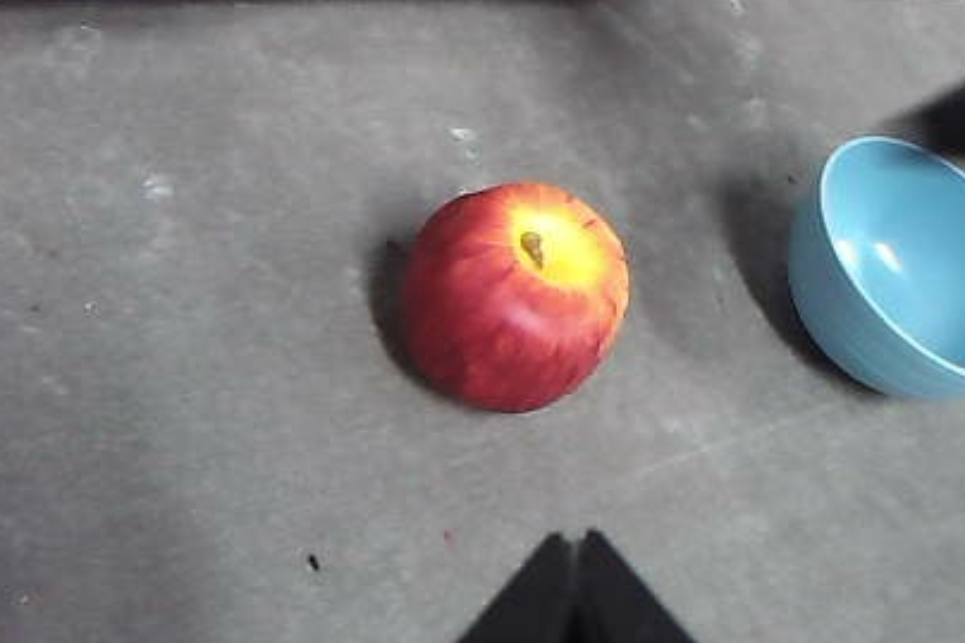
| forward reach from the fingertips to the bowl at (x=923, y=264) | 375 mm. |
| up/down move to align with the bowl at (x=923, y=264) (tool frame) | 90 mm down. |
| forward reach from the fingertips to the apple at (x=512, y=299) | 209 mm. |
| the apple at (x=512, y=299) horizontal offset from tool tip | 21 mm left. |
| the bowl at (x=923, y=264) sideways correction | 160 mm right. |
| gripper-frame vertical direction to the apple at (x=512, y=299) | Down. |
